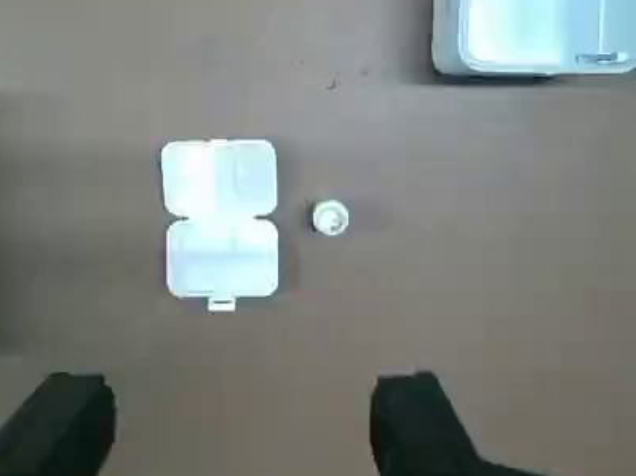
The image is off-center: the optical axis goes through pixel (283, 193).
> Output the position of the tiny white medicine bottle relative to the camera: x, y, z in inches, axes x forward, y right, z up.
(22.6, 1.7, -1.0)
